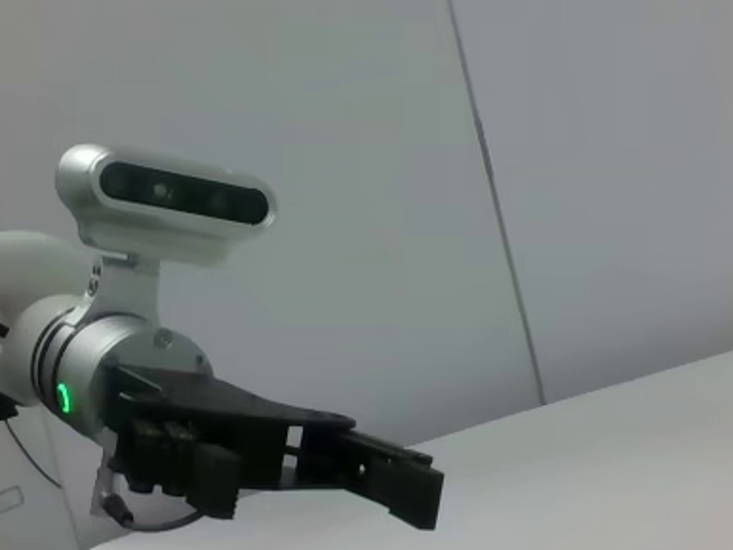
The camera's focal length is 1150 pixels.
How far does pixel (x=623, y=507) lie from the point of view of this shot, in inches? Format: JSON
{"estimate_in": 26.4}

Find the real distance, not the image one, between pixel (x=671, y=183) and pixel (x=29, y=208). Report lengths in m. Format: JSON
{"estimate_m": 0.535}

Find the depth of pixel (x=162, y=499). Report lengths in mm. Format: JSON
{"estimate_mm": 888}

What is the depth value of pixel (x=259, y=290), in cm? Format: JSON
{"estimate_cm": 93.6}

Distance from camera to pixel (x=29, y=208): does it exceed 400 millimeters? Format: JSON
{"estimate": true}

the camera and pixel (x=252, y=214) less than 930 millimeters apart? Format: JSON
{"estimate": true}

